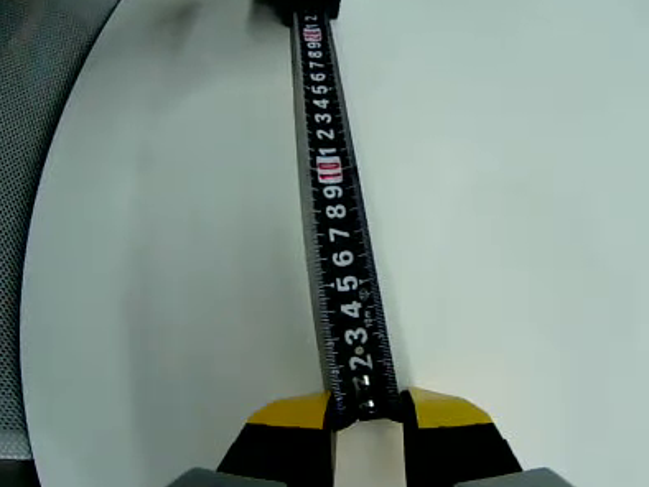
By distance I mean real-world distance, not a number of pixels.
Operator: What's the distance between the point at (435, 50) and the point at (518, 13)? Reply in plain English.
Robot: Straight line: 9.4 cm.
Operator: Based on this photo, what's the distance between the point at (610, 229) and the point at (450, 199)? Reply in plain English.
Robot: Roughly 9.0 cm in a straight line.
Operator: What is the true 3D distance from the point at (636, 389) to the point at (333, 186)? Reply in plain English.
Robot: About 17.8 cm apart.
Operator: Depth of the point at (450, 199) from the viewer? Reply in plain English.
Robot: Roughly 15.0 cm.
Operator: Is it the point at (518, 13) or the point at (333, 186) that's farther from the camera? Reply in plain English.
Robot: Probably the point at (518, 13).
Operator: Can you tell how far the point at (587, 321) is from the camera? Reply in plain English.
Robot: Roughly 12.4 cm from the viewpoint.
